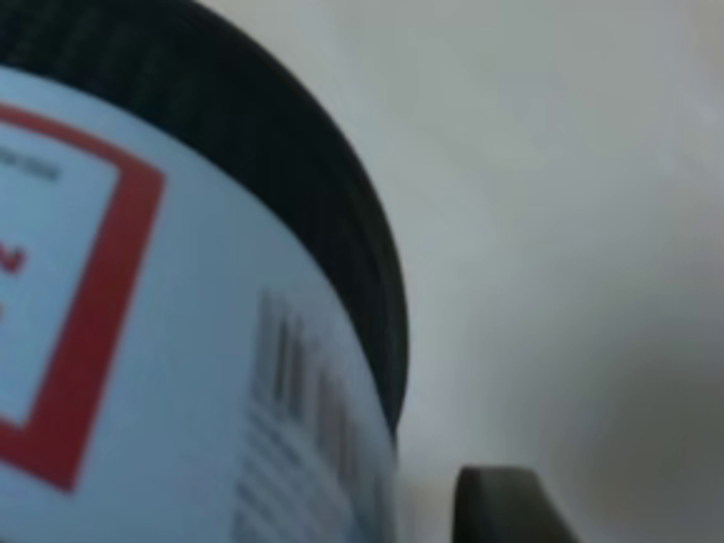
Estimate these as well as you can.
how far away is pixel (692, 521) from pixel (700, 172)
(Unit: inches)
about 3.3 inches
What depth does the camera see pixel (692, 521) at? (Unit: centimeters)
about 37.1 centimeters
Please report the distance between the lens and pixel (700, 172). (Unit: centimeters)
about 36.1 centimeters
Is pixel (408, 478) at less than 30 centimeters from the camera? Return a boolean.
false
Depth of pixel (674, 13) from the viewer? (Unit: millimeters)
about 356 millimeters
